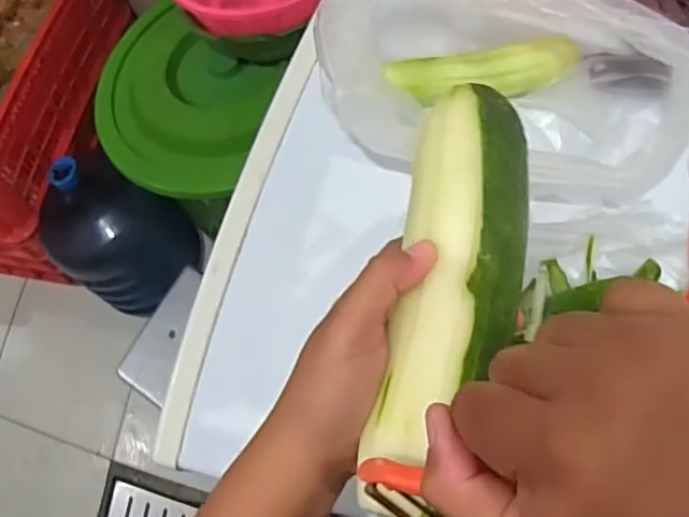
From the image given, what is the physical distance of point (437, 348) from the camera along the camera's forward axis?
25.8 cm

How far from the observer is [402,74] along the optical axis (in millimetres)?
522

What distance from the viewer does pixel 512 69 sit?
1.693 feet

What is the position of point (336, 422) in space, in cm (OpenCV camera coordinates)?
(-0.4, 6.5, 25.9)

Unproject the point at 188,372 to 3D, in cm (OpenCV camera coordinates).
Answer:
(-12.3, 8.4, 50.3)

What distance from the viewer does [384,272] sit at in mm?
267

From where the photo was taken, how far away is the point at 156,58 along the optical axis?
110.9 cm

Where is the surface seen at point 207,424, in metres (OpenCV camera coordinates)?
(-0.108, 0.122, 0.491)

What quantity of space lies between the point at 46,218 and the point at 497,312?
1186 mm

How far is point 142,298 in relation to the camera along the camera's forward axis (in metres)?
1.462

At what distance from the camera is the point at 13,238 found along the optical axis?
4.193 feet

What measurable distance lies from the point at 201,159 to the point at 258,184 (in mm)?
535

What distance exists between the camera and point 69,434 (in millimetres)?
1503

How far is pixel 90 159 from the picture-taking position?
1.376 metres
